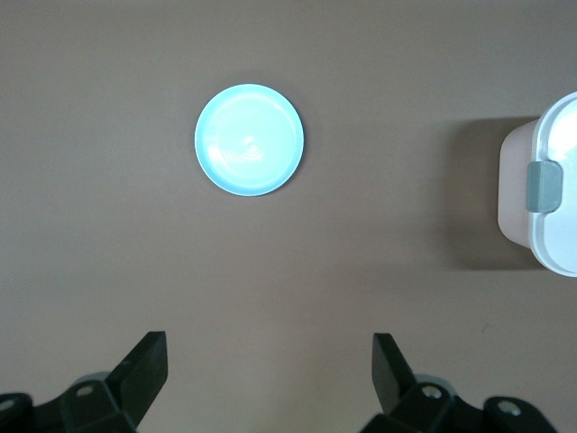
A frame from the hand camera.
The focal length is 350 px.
Own-frame vertical gripper shift toward the box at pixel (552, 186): up
gripper advance to level with the box (inches): 11
the box left-right offset relative to the gripper (inches): right by 13
